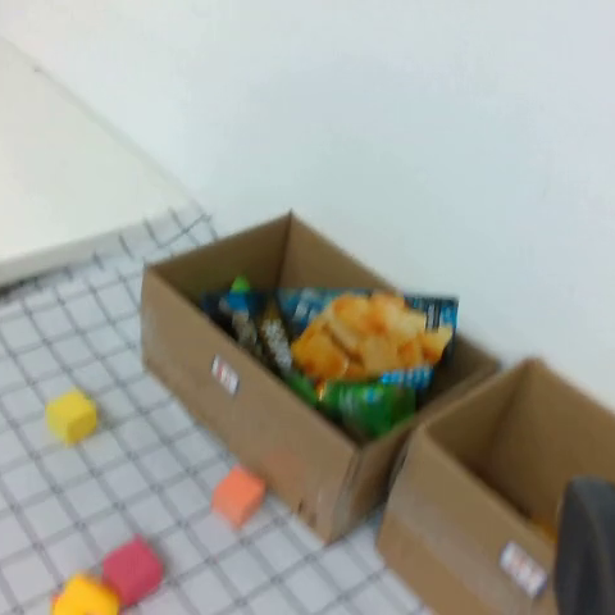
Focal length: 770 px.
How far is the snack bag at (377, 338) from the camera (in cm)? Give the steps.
True span ≈ 14.3 cm
Edge pixels: (293, 331), (449, 344)
Apparent span = sqrt((449 - 293)^2 + (344 - 331)^2) = 157 px
Depth = focal length * true span / apparent span = 770 * 14.3 / 157 = 70.1 cm
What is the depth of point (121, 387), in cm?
84.3
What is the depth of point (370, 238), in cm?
85.2
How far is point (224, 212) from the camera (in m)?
1.047
